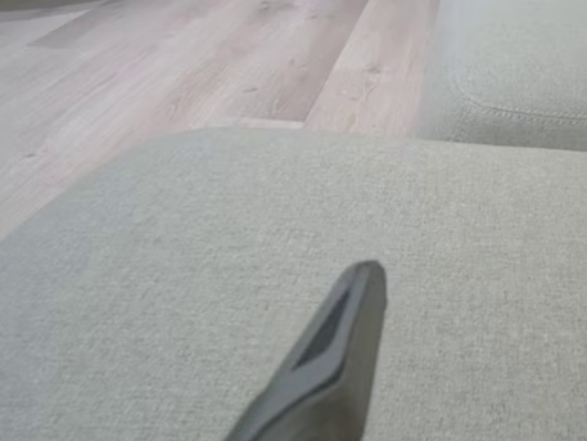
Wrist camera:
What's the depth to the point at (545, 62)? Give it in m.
0.632 m

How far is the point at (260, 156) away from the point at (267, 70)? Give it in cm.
118.7 cm

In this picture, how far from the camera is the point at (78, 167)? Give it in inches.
48.8 in

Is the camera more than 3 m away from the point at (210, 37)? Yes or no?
No

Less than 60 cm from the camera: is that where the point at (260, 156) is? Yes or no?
Yes

